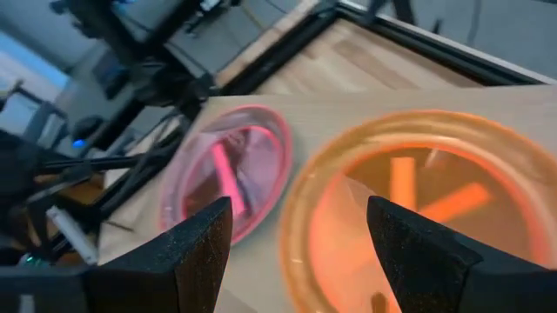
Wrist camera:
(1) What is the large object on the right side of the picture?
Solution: It is a round orange container or dish with a raised rim, holding orange stick-like pieces.
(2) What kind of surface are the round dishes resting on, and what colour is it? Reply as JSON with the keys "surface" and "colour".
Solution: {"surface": "flat tabletop", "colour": "light beige"}
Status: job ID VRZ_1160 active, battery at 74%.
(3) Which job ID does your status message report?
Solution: VRZ_1160
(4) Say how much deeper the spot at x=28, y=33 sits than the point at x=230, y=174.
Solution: About 303.1 centimeters
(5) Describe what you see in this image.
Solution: Two dark gripper fingers reach over a pale surface with a pink round dish holding a pink stick and a larger orange round dish holding orange sticks, with black bars and blurry equipment behind them.
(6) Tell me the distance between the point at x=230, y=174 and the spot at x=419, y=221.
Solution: About 21.6 centimeters
